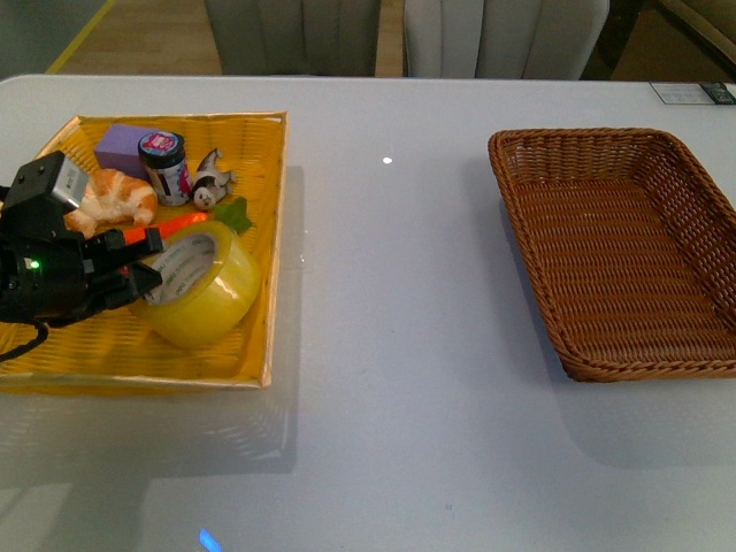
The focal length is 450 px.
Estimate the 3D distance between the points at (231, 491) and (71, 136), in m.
0.50
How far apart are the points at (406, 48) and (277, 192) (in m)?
0.69
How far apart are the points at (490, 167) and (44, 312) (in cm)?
47.7
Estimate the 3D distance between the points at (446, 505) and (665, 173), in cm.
49.9
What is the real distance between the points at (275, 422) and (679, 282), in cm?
45.9
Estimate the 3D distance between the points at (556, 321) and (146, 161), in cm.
47.8
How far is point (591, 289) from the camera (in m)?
1.19
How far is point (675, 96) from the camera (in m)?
0.78
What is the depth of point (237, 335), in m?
0.43
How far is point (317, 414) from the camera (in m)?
0.43
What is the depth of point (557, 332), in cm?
38.7
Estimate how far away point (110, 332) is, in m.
0.45
